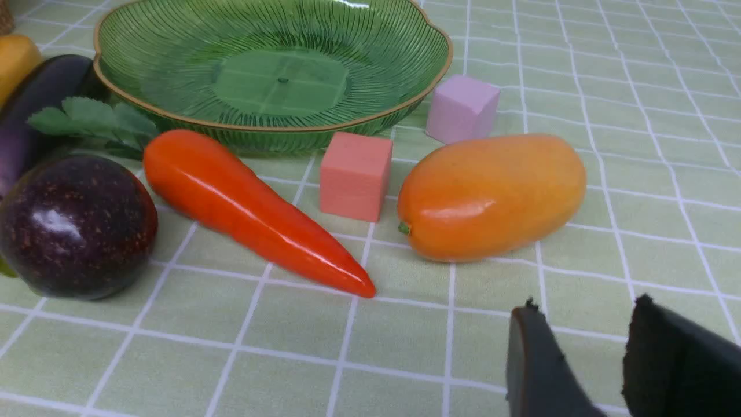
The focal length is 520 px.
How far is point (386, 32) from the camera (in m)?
0.441
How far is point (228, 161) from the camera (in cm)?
27.7
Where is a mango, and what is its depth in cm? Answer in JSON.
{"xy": [492, 196], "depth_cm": 25.1}
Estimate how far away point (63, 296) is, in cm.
22.5
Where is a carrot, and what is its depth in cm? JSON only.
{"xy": [248, 209], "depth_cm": 26.2}
